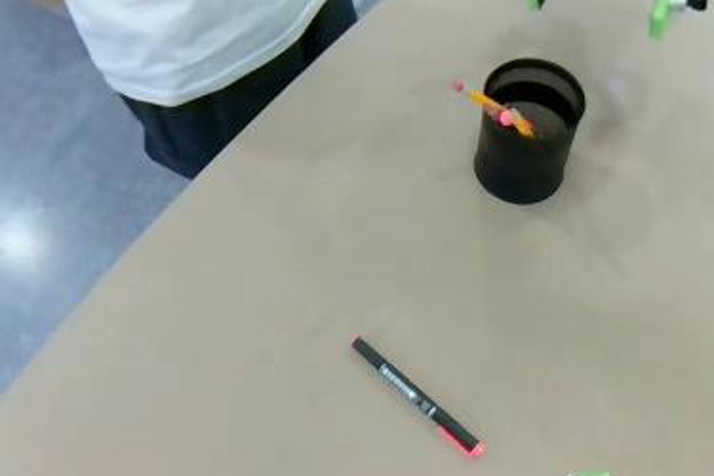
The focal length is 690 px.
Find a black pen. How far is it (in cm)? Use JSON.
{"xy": [448, 425], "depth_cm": 52.0}
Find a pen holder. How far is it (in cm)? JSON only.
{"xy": [520, 170], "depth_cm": 55.4}
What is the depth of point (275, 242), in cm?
59.7
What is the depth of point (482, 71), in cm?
65.5
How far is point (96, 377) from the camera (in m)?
0.559
